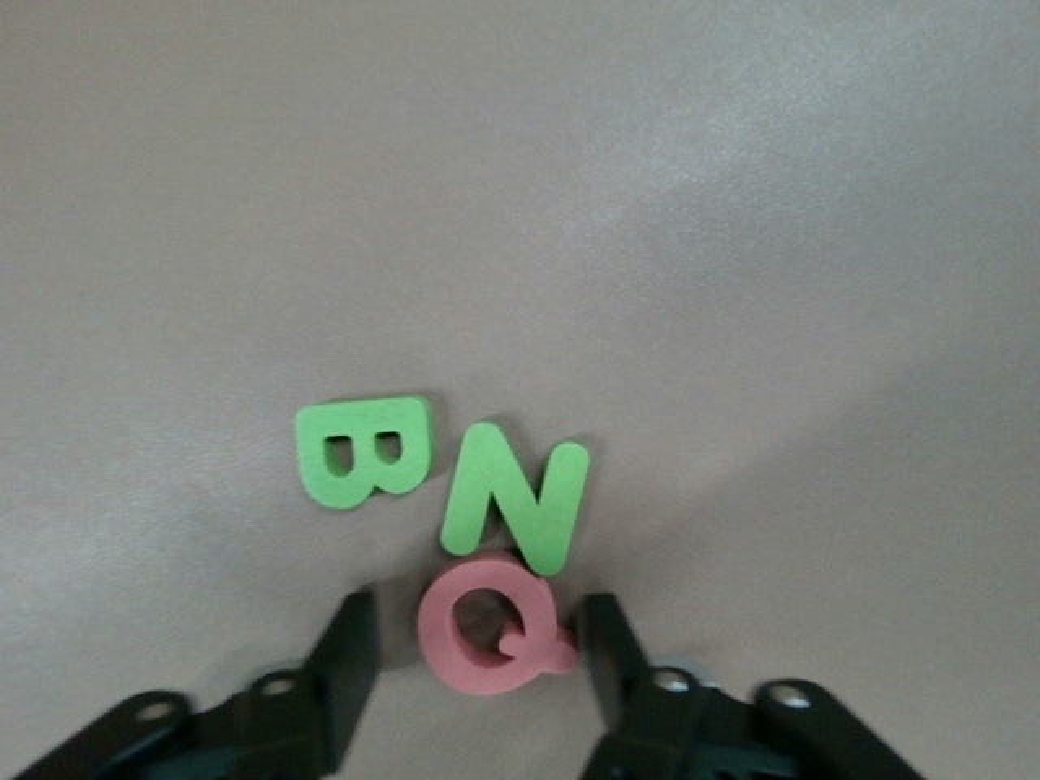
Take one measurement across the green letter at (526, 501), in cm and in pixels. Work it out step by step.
Physical size ≈ 2.9 cm
Edge pixels: (454, 484), (576, 513)
Apparent size = sqrt((576 - 454)^2 + (513 - 484)^2) = 125 px
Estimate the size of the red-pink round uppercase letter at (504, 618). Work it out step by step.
Physical size ≈ 3.3 cm
Edge pixels: (421, 645), (553, 603)
Apparent size = sqrt((553 - 421)^2 + (645 - 603)^2) = 139 px
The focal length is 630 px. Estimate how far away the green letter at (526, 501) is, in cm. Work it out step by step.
Depth = focal length * physical size / apparent size = 630 * 2.9 / 125 = 14.6 cm
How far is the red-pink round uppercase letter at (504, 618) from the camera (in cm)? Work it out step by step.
Depth = focal length * physical size / apparent size = 630 * 3.3 / 139 = 15.0 cm
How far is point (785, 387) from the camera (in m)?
0.15
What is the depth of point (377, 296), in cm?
15.3
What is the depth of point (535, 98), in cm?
14.9
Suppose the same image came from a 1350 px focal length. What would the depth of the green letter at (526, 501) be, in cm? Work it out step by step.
Depth = focal length * physical size / apparent size = 1350 * 2.9 / 125 = 31.3 cm
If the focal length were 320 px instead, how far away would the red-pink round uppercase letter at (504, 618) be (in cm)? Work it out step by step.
Depth = focal length * physical size / apparent size = 320 * 3.3 / 139 = 7.6 cm
